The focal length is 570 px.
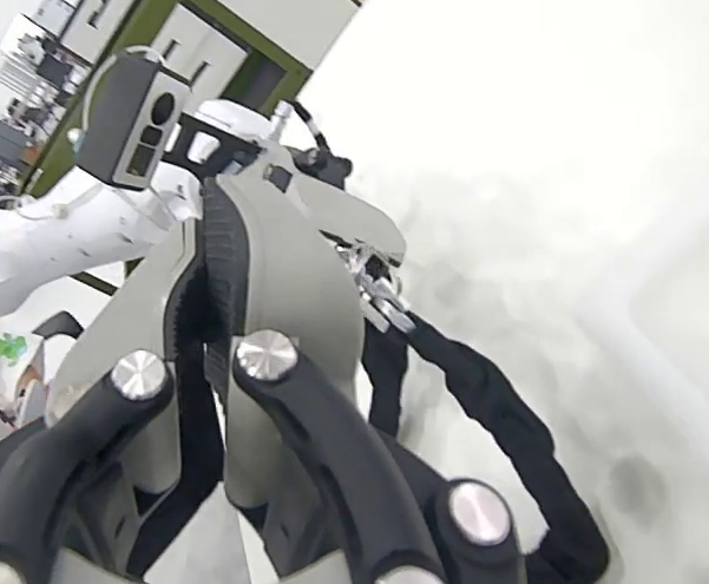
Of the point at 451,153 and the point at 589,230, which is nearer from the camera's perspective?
the point at 589,230

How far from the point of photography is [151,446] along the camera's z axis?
0.085 meters

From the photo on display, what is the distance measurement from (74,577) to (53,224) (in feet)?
1.507

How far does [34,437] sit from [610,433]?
0.890ft

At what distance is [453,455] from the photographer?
1.137 feet

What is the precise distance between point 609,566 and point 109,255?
0.402 metres

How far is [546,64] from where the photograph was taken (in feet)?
1.298

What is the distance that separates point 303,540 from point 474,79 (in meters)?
0.425

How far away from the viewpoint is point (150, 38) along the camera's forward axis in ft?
3.145

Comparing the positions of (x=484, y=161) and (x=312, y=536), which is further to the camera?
(x=484, y=161)

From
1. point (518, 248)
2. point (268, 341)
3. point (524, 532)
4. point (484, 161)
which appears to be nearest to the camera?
point (268, 341)

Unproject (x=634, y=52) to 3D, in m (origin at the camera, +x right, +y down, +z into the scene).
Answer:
(0.165, -0.142, 0.349)

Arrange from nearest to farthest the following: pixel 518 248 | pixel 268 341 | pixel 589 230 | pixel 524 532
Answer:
pixel 268 341 < pixel 524 532 < pixel 589 230 < pixel 518 248

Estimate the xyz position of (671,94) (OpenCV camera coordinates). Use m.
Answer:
(0.170, -0.107, 0.323)

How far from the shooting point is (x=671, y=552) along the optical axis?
258 mm

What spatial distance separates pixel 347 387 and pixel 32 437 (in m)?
0.055

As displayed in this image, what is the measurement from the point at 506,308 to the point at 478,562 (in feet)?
0.962

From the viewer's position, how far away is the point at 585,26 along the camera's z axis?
1.251 feet

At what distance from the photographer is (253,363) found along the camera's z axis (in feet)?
0.285

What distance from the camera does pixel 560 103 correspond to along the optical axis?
37.6cm

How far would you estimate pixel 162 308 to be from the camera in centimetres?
10.2

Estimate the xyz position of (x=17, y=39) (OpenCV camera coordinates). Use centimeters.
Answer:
(-337.3, -253.5, 484.4)

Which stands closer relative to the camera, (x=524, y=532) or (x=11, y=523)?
(x=11, y=523)
